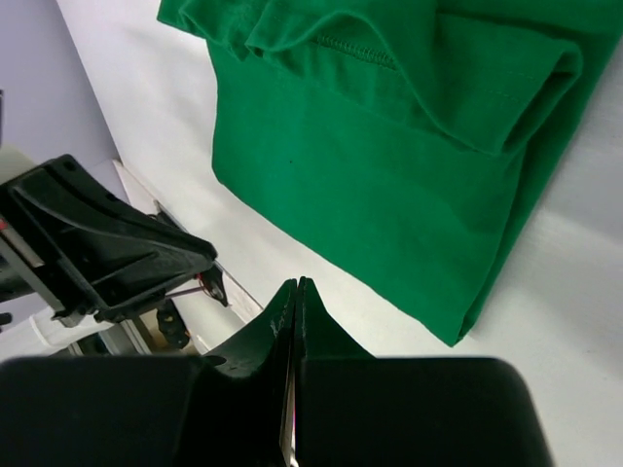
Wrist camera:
- How far off is the surface at (593, 310) from whoever took this picture, in millimetres?
- About 148mm from the camera.
- Tell me the distance between the camera and the surface at (303, 169). (Unit: millimetres)
- Approximately 228mm.
- How far off is the surface at (476, 161) from the surface at (524, 240), in millimetres?
- I get 39mm.
- Which is nearest the camera out of the surface at (602, 150) and the surface at (286, 193)?
- The surface at (602, 150) is nearer.
